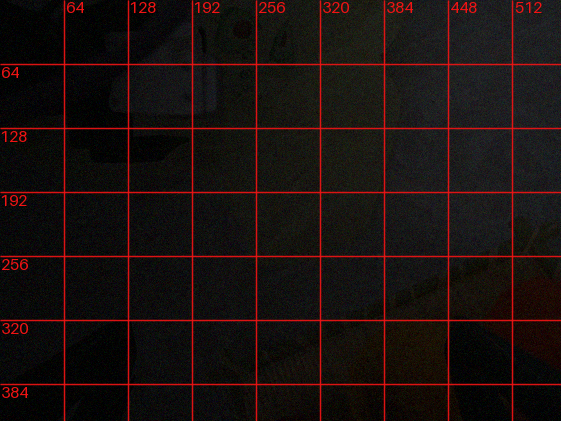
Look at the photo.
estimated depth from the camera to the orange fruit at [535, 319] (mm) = 146
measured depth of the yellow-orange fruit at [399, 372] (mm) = 134
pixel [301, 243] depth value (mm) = 260
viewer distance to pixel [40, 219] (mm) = 399
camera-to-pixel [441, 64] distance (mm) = 323
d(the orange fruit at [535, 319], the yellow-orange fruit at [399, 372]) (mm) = 66
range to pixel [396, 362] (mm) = 142
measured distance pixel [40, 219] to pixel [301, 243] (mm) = 330
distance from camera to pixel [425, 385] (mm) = 132
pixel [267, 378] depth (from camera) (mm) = 210
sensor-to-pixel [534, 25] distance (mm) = 310
